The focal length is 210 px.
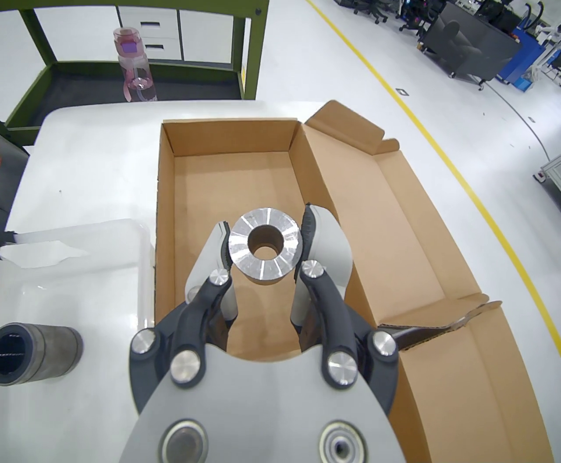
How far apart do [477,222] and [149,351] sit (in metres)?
1.837

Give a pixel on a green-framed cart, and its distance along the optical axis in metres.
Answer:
(169, 73), 0.721 metres

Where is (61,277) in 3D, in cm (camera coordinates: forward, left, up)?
(25.0, 26.4, -6.5)

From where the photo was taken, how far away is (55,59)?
0.636 meters

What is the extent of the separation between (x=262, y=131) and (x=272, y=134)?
0.76 inches

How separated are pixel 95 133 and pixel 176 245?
0.898ft

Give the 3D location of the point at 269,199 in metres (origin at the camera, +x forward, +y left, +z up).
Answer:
(0.339, 0.005, 0.041)

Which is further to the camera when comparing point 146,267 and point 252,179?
point 252,179

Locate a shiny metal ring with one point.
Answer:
(265, 248)

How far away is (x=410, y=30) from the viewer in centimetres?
311.1

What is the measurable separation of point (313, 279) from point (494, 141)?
2965 mm

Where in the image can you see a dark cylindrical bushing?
[37, 354]

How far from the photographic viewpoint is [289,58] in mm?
1831

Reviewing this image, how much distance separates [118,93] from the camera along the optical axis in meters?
0.677

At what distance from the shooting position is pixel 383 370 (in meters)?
0.062

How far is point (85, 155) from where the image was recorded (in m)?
0.336

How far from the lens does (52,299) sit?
23.9cm

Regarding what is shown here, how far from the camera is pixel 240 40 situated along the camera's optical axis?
0.669 meters

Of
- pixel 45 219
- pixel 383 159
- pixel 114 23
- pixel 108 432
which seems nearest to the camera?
pixel 108 432

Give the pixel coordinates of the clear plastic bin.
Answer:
(88, 246)

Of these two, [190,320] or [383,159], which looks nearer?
[190,320]
